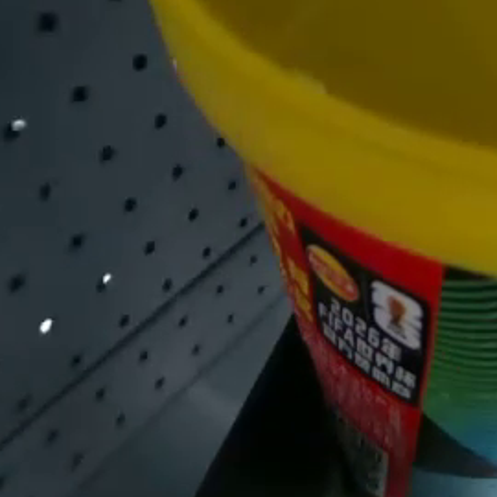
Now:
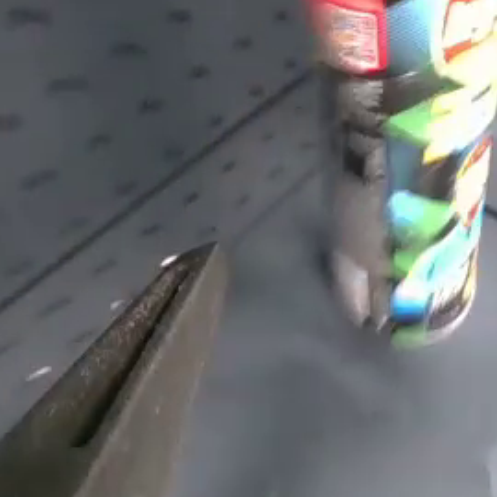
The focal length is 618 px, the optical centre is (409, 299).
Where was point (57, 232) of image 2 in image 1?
[56, 370]
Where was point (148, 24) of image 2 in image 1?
[148, 179]
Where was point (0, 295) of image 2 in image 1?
out of view
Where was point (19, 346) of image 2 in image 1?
[12, 480]
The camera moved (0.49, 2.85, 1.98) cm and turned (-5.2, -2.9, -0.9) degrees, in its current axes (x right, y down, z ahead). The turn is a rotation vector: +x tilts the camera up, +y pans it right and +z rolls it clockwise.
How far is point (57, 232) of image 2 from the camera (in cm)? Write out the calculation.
In image 1: (56, 370)
Lens distortion: small
With the camera's turn undone = (56, 370) rotated by (5.2, 2.9, 0.9) degrees = (98, 307)
Disparity in y = 307 - 232 = 75 px
Pixels from centre = 307 - 299 = 8 px
Depth = (focal length * move down - pixels from centre * move ahead) / disparity = (618 * 2.85 - 8 * 1.98) / 75 = (1761.3 - 15.84) / 75 = 1745.46 / 75 = 23.3 cm
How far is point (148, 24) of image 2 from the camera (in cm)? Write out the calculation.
In image 1: (148, 179)
Lens distortion: small
With the camera's turn undone = (148, 179) rotated by (5.2, 2.9, 0.9) degrees = (181, 119)
Disparity in y = 119 - 24 = 95 px
Pixels from centre = 119 - 299 = -180 px
Depth = (focal length * move down - pixels from centre * move ahead) / disparity = (618 * 2.85 - (-180) * 1.98) / 95 = (1761.3 - (-356.4)) / 95 = 2117.7 / 95 = 22.3 cm
